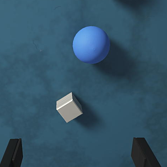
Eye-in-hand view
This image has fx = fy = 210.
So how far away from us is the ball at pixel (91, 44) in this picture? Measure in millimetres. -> 207
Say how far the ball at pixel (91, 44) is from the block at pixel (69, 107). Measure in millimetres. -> 82
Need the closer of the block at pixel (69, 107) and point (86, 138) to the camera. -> block at pixel (69, 107)
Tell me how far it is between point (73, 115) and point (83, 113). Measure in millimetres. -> 29
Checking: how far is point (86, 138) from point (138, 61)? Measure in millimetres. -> 126
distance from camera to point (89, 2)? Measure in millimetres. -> 230
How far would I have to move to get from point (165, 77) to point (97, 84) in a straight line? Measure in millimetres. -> 86
